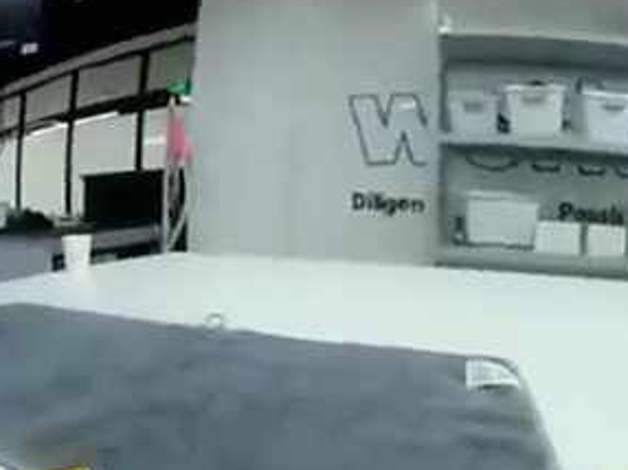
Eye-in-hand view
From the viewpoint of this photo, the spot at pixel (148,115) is 158.7 in away.
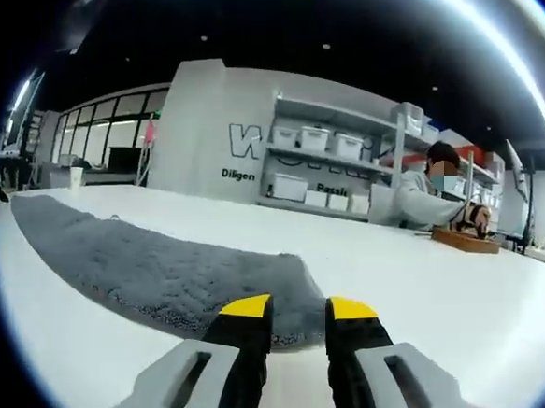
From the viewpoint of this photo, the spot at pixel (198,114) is 96.2 in away.
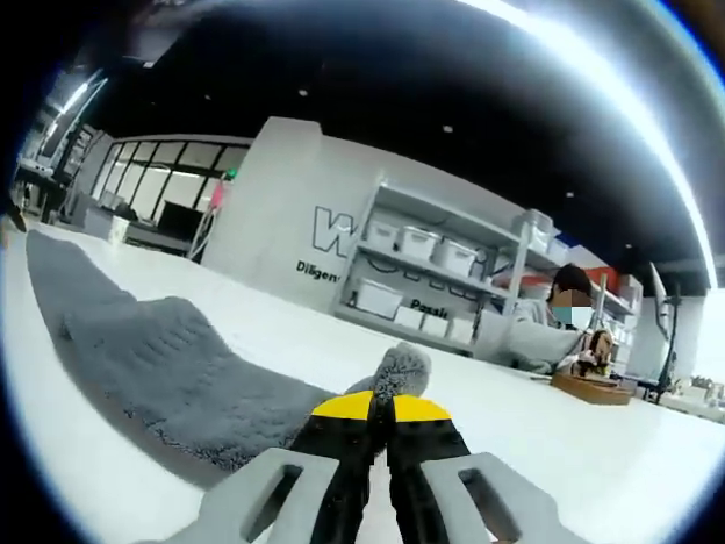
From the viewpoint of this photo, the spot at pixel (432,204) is 80.6 in away.
